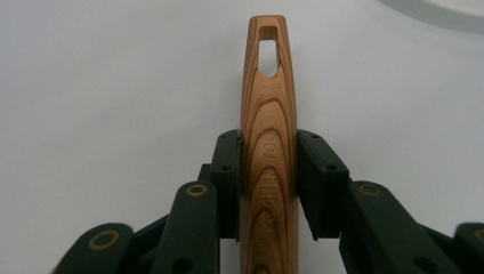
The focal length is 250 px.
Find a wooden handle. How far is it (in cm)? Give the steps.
Pixel: (268, 131)
Edge pixels: (242, 144), (296, 144)
Apparent size = 296 - 242 = 54 px
Physical size ≈ 2.0 cm
Depth = focal length · physical size / apparent size = 250 · 2.0 / 54 = 9.3 cm
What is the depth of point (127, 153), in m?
0.122
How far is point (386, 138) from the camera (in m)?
0.124
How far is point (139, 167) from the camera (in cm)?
12.0
